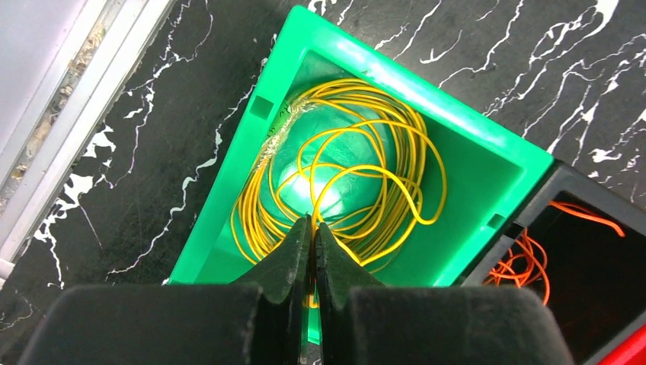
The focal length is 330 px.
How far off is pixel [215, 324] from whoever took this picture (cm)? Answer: roughly 3.1 cm
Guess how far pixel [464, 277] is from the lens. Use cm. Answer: roughly 15.7 cm
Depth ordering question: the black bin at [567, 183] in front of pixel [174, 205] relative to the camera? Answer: yes
